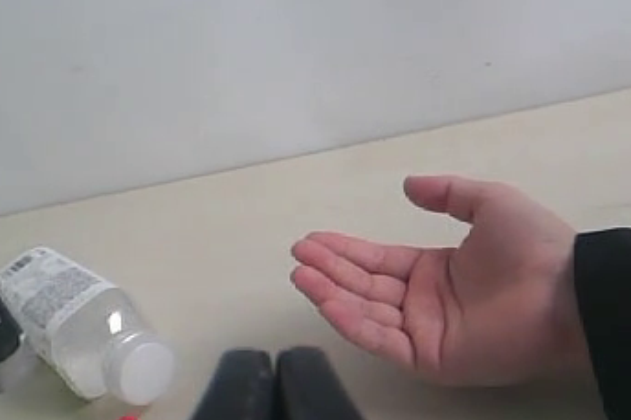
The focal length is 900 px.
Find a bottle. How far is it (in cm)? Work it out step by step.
Position in the image: (79, 320)
Endpoints: (50, 362), (122, 291)
Apparent span = sqrt((122 - 50)^2 + (362 - 291)^2) = 101 px
True span ≈ 6.0 cm
Distance = focal length * true span / apparent span = 900 * 6.0 / 101 = 53.5 cm
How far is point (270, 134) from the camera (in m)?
0.76
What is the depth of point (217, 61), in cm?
72.6
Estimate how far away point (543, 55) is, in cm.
66.2
